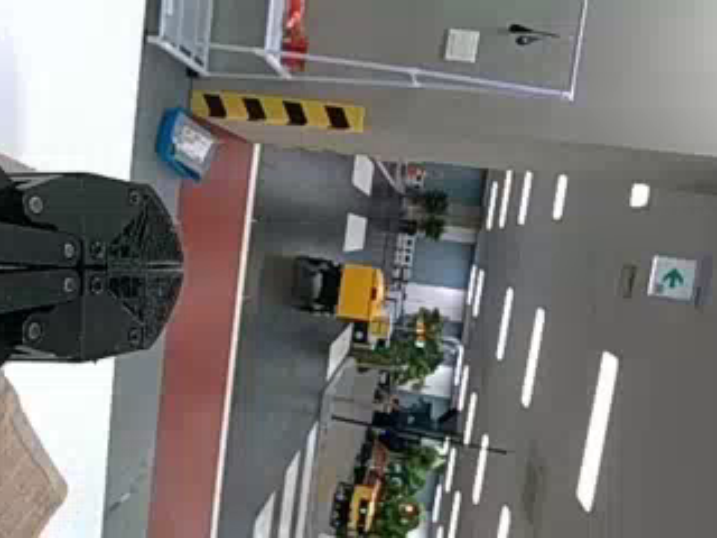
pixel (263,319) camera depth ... 3.7 m
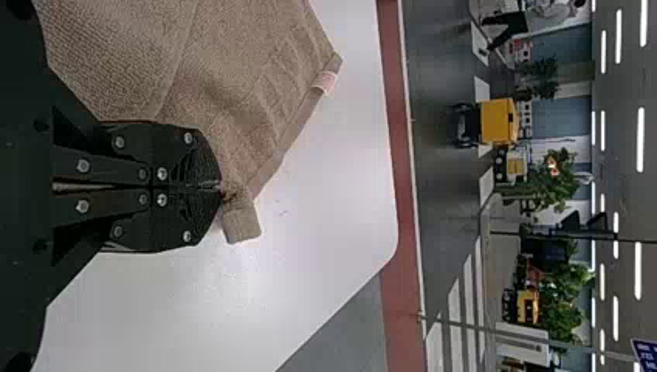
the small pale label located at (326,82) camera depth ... 0.4 m
